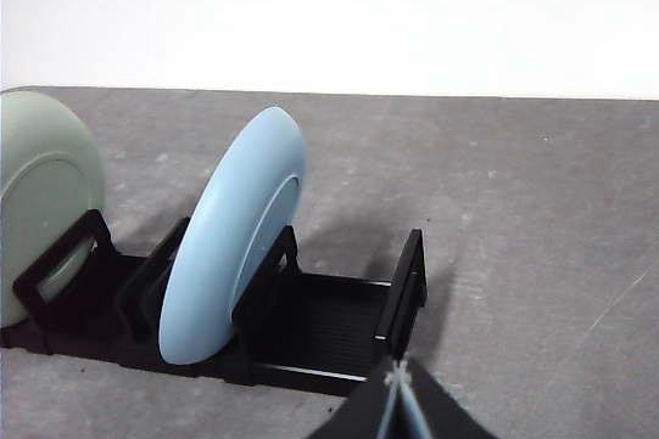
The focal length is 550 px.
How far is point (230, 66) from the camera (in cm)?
82.4
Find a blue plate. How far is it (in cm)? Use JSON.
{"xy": [247, 202], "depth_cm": 32.5}
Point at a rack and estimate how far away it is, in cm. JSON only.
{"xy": [312, 332], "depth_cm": 45.7}
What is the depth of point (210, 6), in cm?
77.2
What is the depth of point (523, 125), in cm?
69.2
